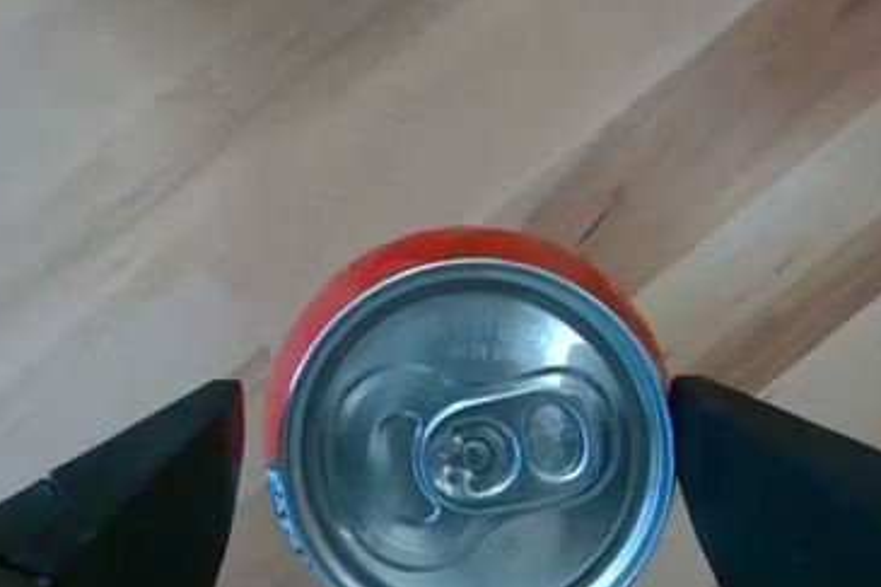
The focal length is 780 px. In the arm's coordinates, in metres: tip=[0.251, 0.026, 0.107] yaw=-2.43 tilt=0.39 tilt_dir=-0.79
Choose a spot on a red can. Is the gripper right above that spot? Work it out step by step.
Red can: pixel (471, 440)
Where the gripper would land: (463, 416)
Offset right in the picture ~ 0.001 m
Offset up in the picture ~ -0.003 m
Picture right, in the arm's axes = (cos(yaw), sin(yaw)) = (cos(-2.43), sin(-2.43)) = (-0.757, -0.653)
Picture up, in the arm's axes = (-sin(yaw), cos(yaw)) = (0.653, -0.757)
Move = offset right * picture right + offset up * picture up = 0.001 * (-0.757, -0.653) + (-0.003) * (0.653, -0.757) = (-0.003, 0.002) m
New position = tip + move = (0.251, 0.026) + (-0.003, 0.002) = (0.248, 0.028) m
Distance to move = sqrt((-0.003)**2 + 0.002**2) = 0.004 m
Lined up (within 0.02 m)? 0.004 < 0.02, so yes
